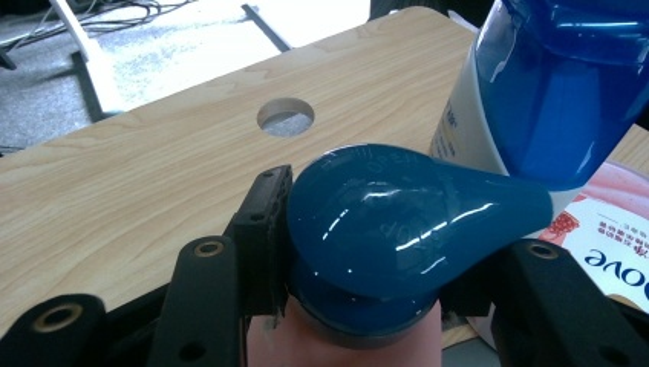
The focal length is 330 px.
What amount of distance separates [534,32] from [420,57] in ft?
0.967

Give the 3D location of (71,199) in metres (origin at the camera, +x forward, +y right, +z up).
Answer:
(0.238, -0.183, -0.011)

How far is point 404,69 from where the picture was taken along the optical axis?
33.1 cm

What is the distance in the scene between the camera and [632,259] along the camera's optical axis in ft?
0.451

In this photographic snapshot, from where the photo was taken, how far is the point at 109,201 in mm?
237

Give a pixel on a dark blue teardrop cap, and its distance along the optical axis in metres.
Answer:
(383, 210), 0.069 metres

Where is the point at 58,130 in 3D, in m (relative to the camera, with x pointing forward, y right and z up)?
(1.110, -0.896, 0.180)

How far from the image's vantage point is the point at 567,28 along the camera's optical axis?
0.225 feet

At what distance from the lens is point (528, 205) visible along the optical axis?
7.2 centimetres

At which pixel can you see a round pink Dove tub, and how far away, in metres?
(605,230), 0.145 metres

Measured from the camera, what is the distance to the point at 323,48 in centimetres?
35.4

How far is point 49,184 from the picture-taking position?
9.66 inches

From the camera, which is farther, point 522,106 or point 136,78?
point 136,78

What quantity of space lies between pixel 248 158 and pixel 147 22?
1.612m

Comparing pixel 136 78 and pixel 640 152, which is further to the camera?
pixel 136 78

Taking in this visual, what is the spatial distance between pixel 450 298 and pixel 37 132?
56.80 inches

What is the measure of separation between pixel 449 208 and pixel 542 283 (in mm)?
21

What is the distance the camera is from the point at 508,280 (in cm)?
6.8

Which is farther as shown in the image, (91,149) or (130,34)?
(130,34)
